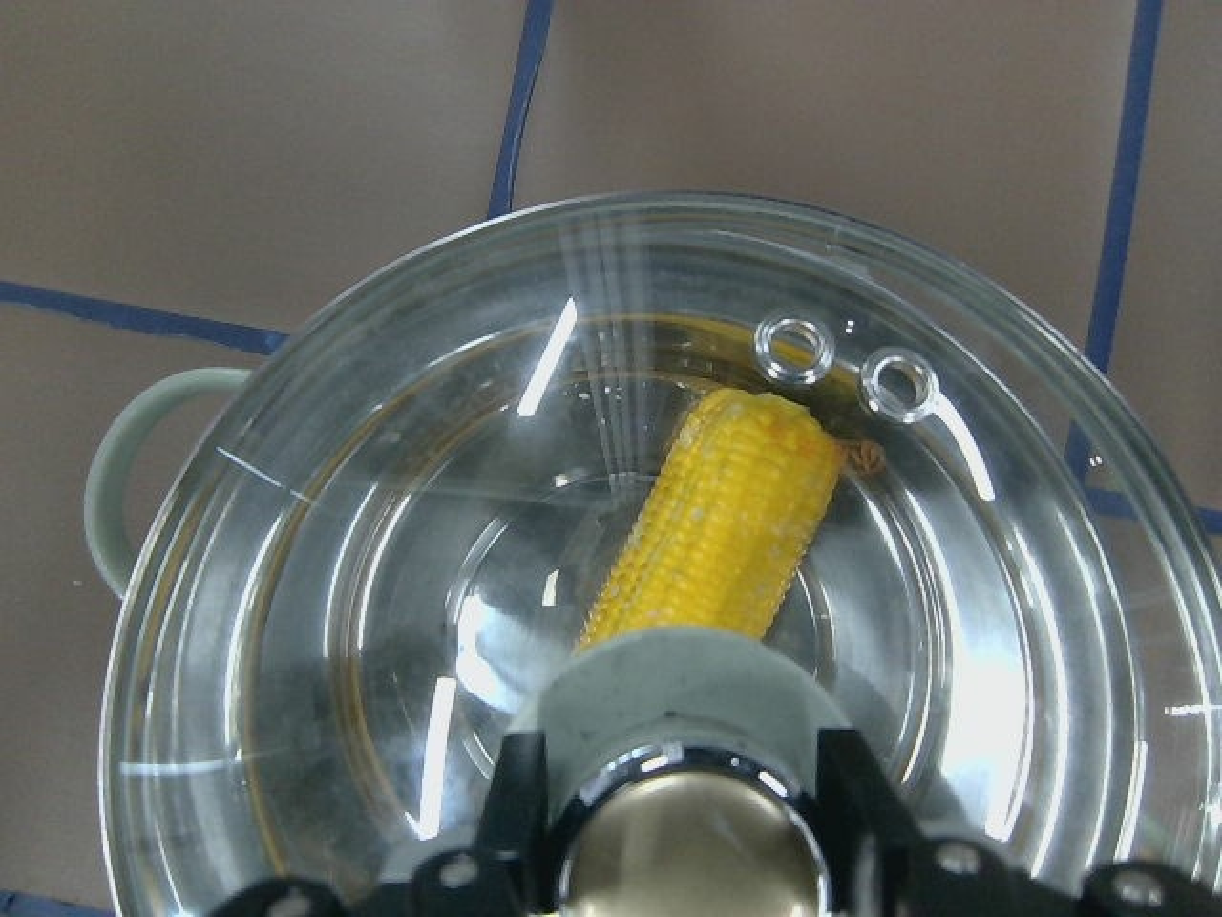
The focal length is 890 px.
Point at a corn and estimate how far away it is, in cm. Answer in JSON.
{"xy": [734, 516], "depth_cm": 25.0}
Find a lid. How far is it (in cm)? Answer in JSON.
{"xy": [361, 631], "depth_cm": 26.0}
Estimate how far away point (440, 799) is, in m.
0.272
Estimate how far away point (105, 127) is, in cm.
35.6
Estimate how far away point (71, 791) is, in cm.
35.3
